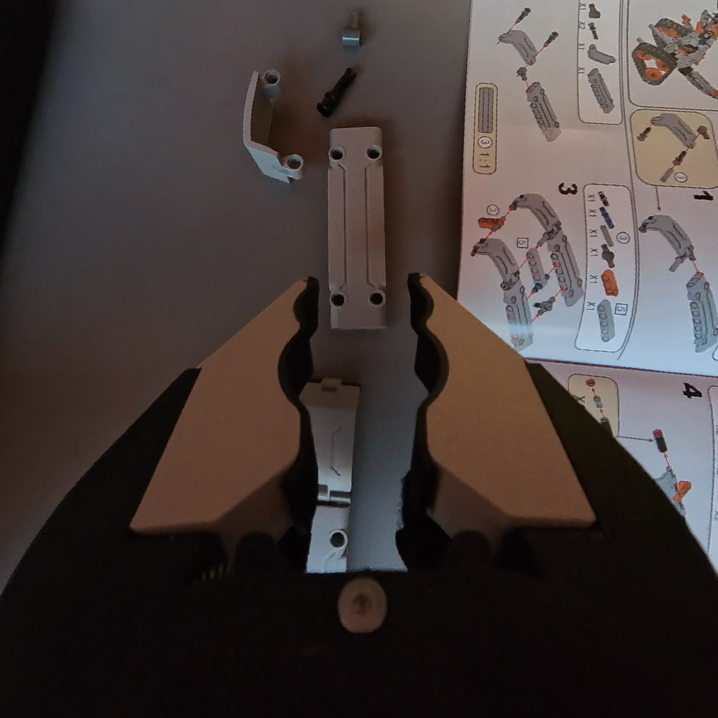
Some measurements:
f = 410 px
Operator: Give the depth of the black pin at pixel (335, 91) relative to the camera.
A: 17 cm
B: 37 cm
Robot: A: 17 cm
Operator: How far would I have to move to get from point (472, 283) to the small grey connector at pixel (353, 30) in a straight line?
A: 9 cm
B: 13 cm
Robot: B: 13 cm
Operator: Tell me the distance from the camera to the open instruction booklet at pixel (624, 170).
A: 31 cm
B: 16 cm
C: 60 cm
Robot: B: 16 cm
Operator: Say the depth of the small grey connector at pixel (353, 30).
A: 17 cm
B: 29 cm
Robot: A: 17 cm
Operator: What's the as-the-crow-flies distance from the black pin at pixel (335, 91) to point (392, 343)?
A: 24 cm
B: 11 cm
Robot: B: 11 cm
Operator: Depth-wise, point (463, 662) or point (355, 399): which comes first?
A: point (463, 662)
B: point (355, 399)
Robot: A: point (463, 662)
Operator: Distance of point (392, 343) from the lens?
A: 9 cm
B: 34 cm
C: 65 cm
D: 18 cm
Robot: D: 18 cm
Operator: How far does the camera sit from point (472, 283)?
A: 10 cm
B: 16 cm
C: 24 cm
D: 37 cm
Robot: B: 16 cm
